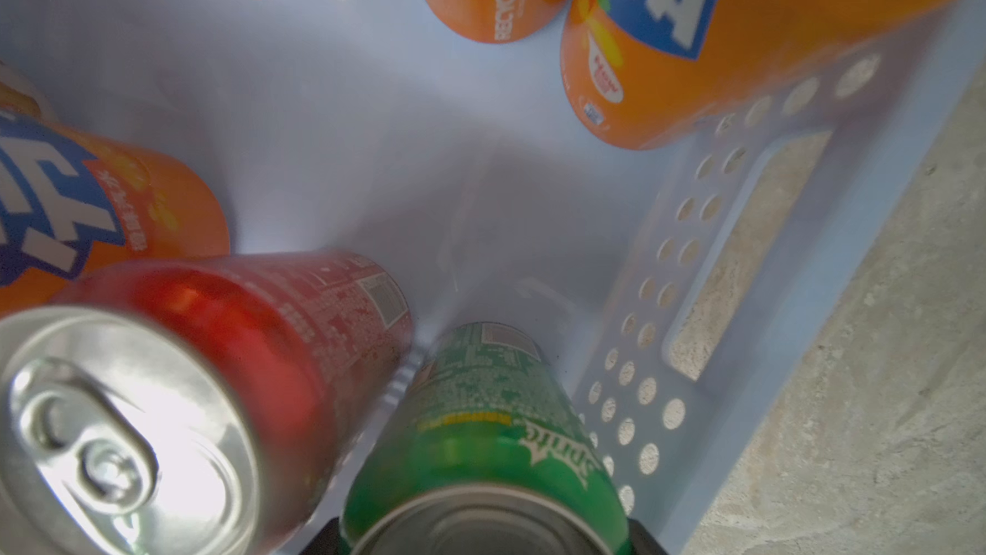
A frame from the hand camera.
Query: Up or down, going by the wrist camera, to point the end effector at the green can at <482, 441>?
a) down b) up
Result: b
